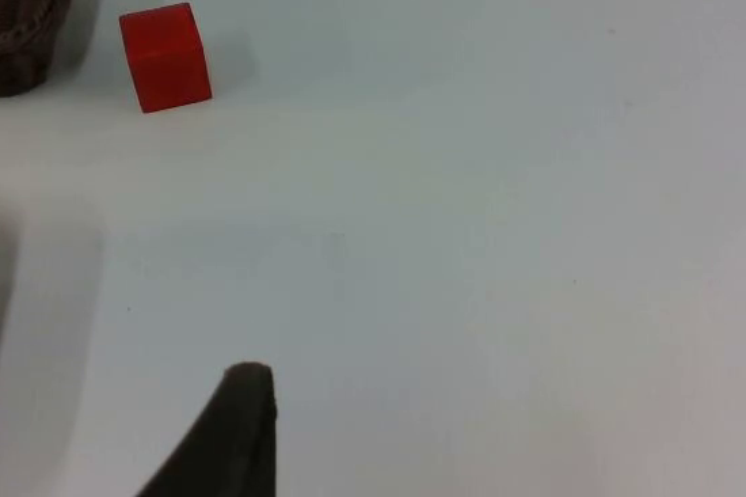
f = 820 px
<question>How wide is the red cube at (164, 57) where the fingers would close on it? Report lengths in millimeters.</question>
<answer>49 mm</answer>
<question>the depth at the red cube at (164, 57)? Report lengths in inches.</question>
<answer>21.1 in</answer>
